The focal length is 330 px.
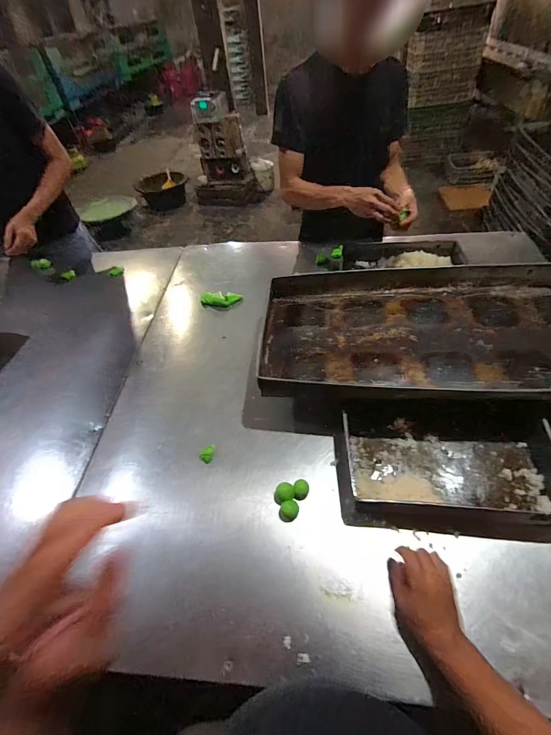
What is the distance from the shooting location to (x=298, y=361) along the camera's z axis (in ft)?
2.593

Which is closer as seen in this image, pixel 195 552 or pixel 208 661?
pixel 208 661

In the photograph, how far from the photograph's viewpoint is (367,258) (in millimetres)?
1136

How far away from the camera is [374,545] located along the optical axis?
22.73 inches

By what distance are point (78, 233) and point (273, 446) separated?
1.373m

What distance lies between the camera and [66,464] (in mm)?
751

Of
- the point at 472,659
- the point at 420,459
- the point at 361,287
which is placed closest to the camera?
the point at 472,659

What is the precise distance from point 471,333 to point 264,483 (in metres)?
0.591

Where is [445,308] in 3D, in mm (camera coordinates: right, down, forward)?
(435, -150, 851)

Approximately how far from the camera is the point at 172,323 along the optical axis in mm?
1020

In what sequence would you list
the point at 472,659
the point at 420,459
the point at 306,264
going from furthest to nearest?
1. the point at 306,264
2. the point at 420,459
3. the point at 472,659

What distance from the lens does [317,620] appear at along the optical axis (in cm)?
52.9

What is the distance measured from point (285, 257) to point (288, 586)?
101.4cm

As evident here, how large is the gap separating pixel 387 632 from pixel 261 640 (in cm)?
19.3

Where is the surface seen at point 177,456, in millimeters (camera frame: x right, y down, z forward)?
(-217, 198, 737)

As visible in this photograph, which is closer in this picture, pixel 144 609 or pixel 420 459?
pixel 144 609

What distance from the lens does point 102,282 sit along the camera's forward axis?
5.243 ft

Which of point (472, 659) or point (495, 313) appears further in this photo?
point (495, 313)

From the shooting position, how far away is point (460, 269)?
0.934 meters

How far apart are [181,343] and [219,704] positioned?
0.767 meters

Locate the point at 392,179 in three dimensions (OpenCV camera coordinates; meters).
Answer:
(0.396, -0.636, 1.125)

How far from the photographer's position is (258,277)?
3.852 ft

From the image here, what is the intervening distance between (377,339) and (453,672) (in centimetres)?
59.2
